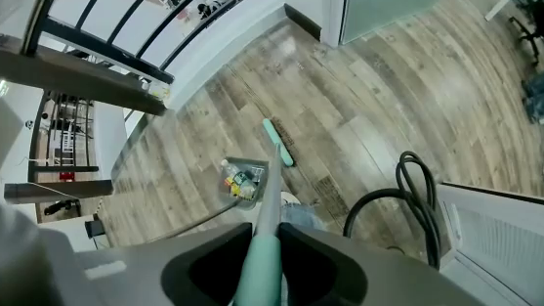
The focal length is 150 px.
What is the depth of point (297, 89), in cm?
69.0
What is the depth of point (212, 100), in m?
0.834
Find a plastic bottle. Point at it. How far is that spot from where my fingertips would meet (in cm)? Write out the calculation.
Where the fingertips would meet: at (258, 223), depth ≈ 10.7 cm
Plastic bottle: at (240, 183), depth ≈ 74.9 cm
Forward = object depth - fingertip depth = 74.9 - 10.7 = 64.2 cm
Right of the fingertips ≈ -13.4 cm
Down from the fingertips ≈ 10.1 cm
Straight-line distance = √(forward² + right² + down²) = √(64.2² + (-13.4)² + 10.1²) = 66.4 cm
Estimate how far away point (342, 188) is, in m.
0.616
